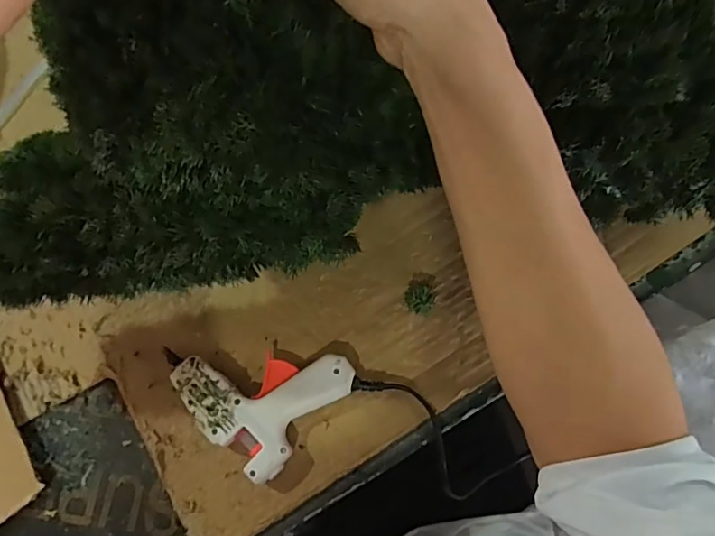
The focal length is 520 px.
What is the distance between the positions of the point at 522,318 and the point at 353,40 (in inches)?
6.90

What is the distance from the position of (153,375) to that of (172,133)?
25.0 cm

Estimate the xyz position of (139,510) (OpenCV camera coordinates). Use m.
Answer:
(-0.173, 0.193, 0.429)

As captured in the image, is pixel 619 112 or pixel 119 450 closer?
pixel 619 112

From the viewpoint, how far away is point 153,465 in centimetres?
43.5

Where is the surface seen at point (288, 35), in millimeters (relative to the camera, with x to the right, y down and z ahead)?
(-37, -125, 284)

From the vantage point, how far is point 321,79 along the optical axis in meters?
0.285

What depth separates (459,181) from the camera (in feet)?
0.813

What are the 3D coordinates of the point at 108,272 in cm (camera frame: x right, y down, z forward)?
(-14.5, 0.3, 31.7)

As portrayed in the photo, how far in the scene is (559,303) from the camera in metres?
0.234

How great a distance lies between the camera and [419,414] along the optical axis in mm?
426

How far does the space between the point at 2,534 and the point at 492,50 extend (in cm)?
50.2

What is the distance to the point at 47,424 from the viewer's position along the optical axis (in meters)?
0.457

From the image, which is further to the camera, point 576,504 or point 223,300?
point 223,300

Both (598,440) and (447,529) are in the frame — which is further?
(447,529)

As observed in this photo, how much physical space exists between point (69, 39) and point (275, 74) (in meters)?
0.114

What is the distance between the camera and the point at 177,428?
0.441 meters

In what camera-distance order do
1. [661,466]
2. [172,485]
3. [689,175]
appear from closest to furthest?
[661,466] < [689,175] < [172,485]

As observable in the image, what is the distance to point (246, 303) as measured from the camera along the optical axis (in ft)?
1.539

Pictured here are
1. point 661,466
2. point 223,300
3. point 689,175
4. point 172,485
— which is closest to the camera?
point 661,466

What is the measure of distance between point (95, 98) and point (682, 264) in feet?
1.555

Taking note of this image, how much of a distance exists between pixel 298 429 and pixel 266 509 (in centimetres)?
6.3

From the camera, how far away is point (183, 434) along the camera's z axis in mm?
440
